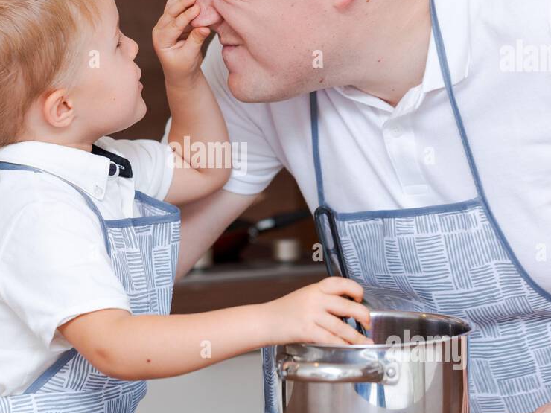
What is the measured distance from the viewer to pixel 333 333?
2.83 feet

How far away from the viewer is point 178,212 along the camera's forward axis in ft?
3.91

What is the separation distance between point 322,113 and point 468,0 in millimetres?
225

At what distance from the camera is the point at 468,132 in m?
1.26

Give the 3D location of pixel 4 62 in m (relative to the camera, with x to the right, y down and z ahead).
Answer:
(-0.26, -0.14, 1.07)

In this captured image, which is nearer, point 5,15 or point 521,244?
point 5,15

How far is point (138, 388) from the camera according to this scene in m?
1.15

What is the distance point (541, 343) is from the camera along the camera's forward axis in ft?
4.23

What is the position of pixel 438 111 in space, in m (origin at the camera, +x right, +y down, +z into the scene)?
(0.18, -0.11, 1.27)

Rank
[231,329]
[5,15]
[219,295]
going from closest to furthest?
[231,329], [5,15], [219,295]

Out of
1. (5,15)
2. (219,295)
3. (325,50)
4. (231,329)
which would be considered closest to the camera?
(231,329)

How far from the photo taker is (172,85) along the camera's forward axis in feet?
4.19

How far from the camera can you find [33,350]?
3.48ft

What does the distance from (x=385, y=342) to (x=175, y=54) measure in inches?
17.2

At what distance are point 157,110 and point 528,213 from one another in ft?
3.91

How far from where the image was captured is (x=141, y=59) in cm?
230

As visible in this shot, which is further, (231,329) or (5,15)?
(5,15)

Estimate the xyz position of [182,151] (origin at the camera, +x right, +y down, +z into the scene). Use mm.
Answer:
(-110, -65, 1319)

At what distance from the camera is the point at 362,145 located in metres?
1.33

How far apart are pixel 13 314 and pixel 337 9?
49 centimetres

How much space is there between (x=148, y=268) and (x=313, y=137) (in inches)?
12.7

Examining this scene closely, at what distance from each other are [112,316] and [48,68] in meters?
0.28

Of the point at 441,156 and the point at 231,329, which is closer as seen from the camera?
the point at 231,329
